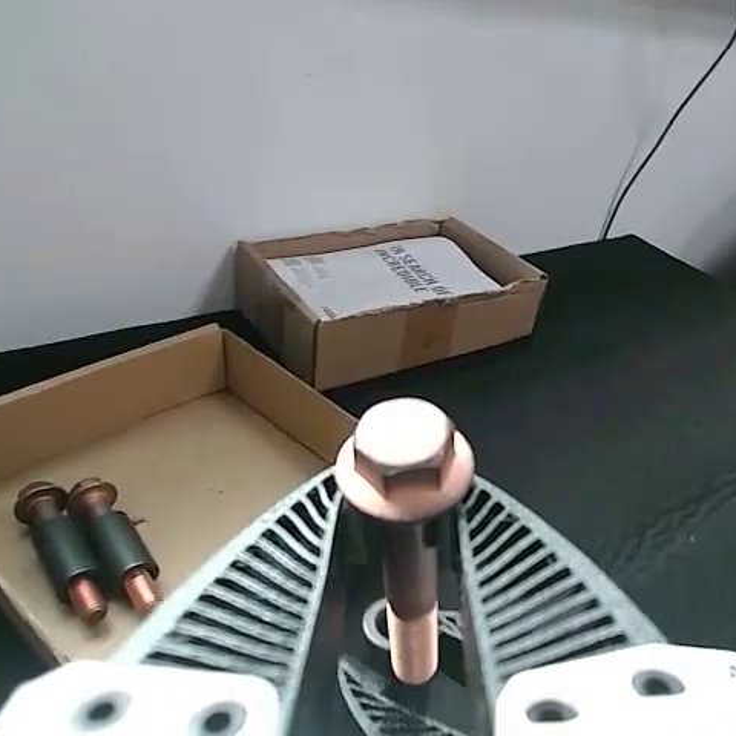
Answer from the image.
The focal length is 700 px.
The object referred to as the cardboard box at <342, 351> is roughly 22cm long.
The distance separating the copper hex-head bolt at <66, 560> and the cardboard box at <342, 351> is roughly 19cm.
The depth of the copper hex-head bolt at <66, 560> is 28cm.
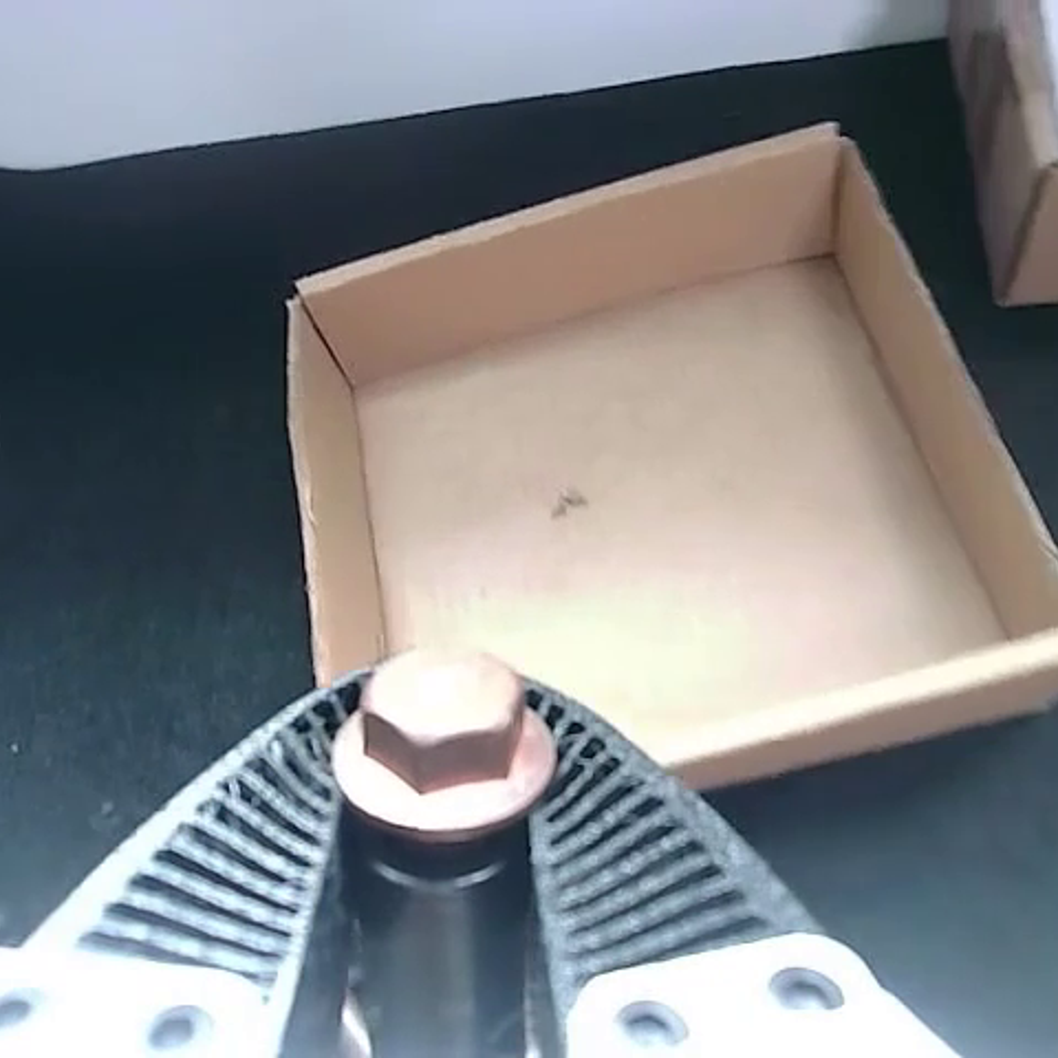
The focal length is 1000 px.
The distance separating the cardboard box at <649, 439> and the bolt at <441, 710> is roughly 19cm.
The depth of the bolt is 10cm.
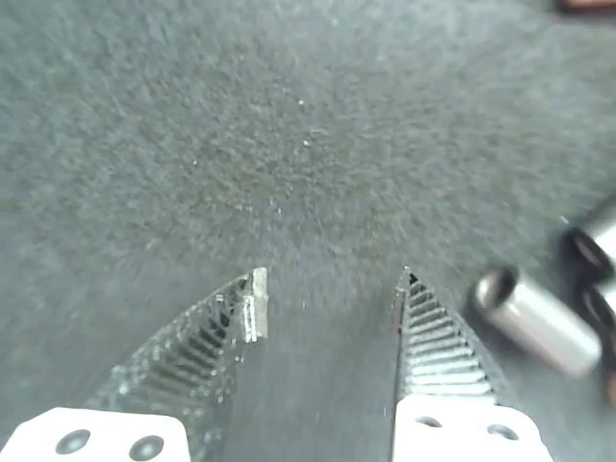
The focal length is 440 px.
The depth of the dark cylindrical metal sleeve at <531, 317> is 13cm.
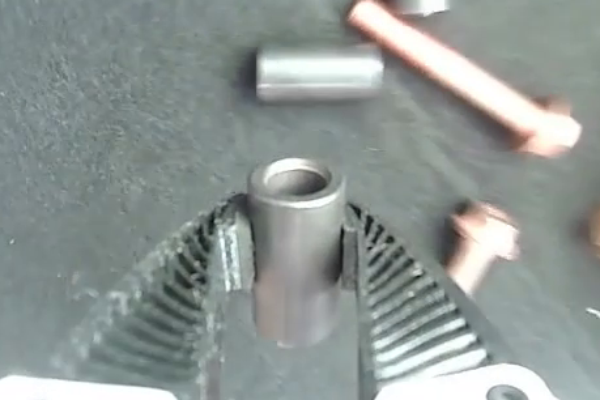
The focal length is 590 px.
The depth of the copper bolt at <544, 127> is 20cm.
